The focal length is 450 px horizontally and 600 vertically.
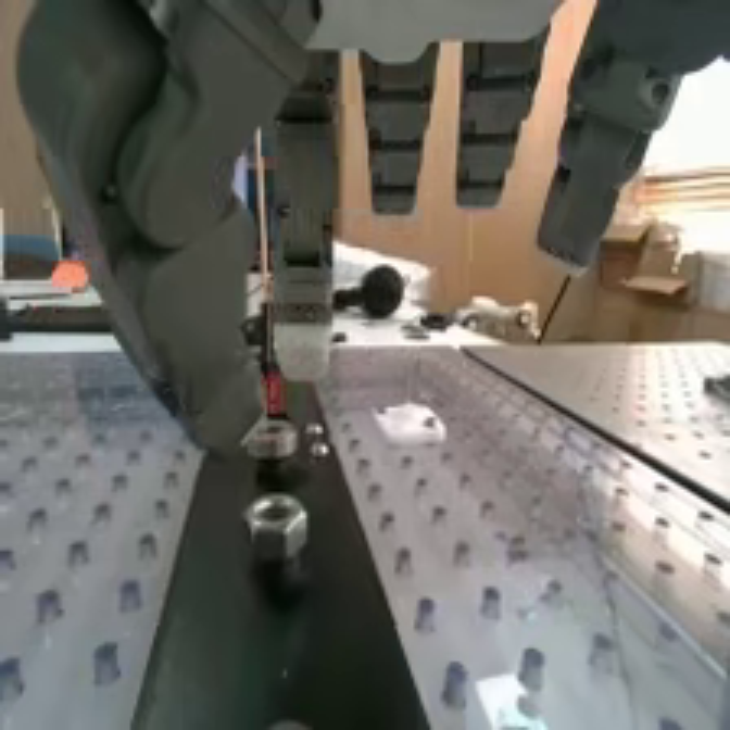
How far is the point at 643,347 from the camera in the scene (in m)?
0.58

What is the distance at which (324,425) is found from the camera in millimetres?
271

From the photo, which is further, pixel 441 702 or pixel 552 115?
pixel 552 115

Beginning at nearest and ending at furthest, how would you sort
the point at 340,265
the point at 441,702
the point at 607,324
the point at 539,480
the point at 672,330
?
the point at 441,702 < the point at 539,480 < the point at 340,265 < the point at 672,330 < the point at 607,324

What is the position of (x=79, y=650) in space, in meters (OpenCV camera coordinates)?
(-0.086, 0.064, 0.131)

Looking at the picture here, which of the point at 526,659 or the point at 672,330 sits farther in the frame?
the point at 672,330

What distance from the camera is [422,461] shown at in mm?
252

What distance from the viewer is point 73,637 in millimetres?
135

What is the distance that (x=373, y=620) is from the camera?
0.441 ft

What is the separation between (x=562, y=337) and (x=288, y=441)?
3.22 m

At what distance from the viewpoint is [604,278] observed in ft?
10.14

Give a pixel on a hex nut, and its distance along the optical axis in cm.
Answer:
(278, 526), 14.1 cm

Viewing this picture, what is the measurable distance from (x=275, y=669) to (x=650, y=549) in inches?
6.23

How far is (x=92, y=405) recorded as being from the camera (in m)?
0.31

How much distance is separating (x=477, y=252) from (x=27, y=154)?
8.299 feet

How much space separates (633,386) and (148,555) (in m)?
0.41

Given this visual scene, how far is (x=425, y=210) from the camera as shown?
269.2 cm

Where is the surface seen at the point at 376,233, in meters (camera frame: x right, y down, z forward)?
(0.039, -0.576, 2.619)
